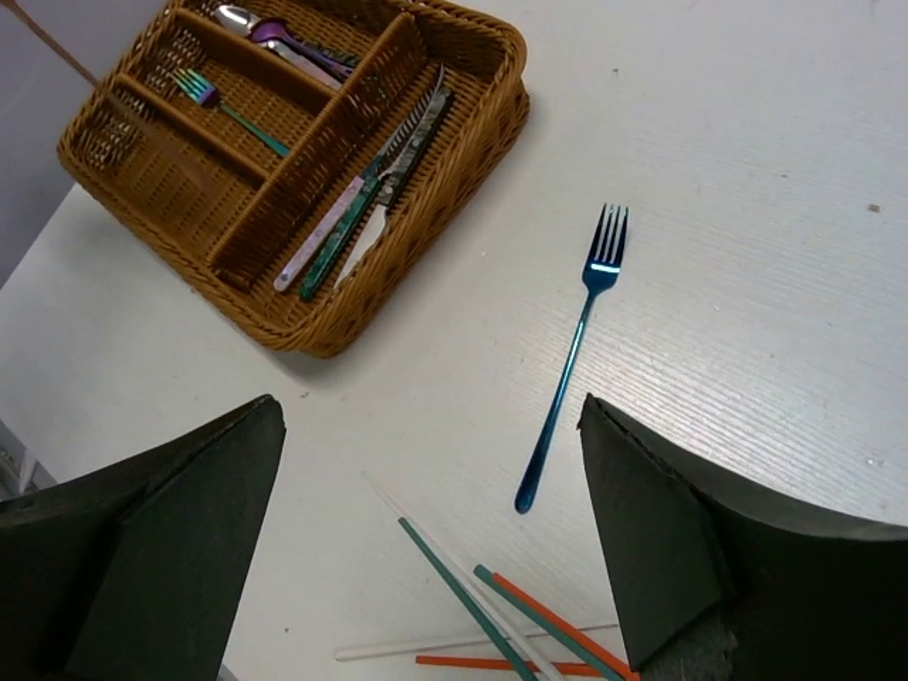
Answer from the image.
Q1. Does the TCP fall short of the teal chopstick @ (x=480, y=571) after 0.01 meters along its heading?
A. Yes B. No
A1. A

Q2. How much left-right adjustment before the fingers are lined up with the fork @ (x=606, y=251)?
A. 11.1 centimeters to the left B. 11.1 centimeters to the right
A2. B

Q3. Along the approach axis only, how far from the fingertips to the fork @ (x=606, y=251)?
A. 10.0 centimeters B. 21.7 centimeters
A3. B

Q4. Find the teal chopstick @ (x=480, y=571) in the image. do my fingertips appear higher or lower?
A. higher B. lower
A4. A

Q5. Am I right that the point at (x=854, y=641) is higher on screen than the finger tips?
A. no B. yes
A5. A

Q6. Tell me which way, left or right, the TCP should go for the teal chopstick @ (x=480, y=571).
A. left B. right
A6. B

